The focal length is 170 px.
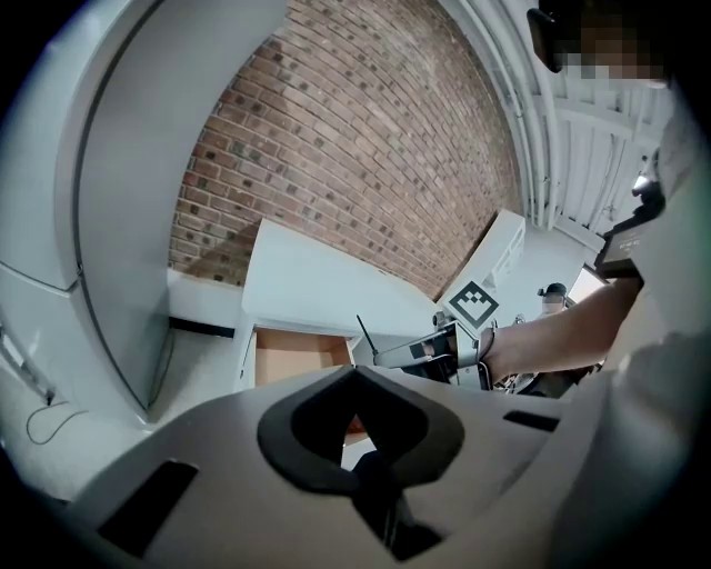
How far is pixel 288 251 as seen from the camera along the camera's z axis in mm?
518

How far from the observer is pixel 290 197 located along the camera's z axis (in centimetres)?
67.7

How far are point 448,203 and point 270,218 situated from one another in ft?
3.94

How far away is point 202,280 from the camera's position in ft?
2.22

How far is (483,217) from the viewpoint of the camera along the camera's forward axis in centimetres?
140.5

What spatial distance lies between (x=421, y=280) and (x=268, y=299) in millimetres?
1427

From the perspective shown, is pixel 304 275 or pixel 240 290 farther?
pixel 240 290

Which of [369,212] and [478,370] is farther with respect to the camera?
[369,212]

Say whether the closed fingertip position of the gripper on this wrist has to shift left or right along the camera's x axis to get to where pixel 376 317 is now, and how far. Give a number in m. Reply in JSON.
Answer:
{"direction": "right", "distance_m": 0.051}

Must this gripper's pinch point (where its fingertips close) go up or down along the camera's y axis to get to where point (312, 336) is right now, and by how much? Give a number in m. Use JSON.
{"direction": "down", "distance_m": 0.092}

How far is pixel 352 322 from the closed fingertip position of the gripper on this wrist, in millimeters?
275

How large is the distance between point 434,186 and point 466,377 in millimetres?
1170

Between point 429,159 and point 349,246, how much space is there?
0.74 m

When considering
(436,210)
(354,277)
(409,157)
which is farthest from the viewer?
(436,210)

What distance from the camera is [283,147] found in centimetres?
54.3

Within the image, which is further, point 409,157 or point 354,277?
point 409,157

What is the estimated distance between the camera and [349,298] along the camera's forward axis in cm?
48.5

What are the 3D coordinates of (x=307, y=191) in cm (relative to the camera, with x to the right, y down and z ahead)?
(-22.2, -42.9, 69.5)

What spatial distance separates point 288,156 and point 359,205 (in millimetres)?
418

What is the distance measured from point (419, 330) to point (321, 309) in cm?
39.0

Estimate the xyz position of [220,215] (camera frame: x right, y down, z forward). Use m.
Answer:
(-0.581, -0.302, 0.577)

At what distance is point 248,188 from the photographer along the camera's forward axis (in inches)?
22.67

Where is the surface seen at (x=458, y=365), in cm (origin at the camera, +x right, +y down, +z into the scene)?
(12.9, 10.1, 18.0)

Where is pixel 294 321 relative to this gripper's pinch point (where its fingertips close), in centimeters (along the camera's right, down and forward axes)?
(-11.6, 1.2, 17.4)

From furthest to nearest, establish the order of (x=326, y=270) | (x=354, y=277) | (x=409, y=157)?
(x=409, y=157), (x=354, y=277), (x=326, y=270)

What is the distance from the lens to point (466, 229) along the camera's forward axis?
1375 millimetres

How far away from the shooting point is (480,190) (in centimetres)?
117.7
